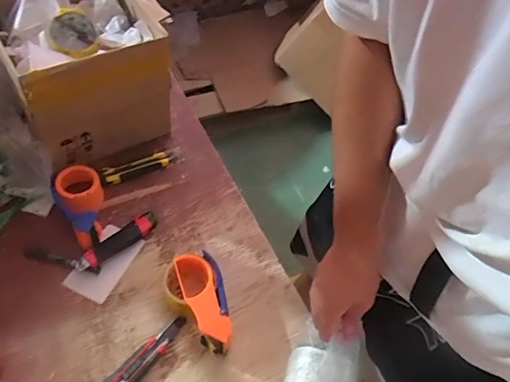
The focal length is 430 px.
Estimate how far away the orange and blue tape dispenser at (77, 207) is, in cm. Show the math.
Endpoints: (63, 169), (99, 241)
Real size: about 14.1 cm
Size in pixels = sqrt((99 - 63)^2 + (241 - 169)^2) = 80 px
Depth = focal length * real size / size in pixels = 430 * 14.1 / 80 = 75.8 cm
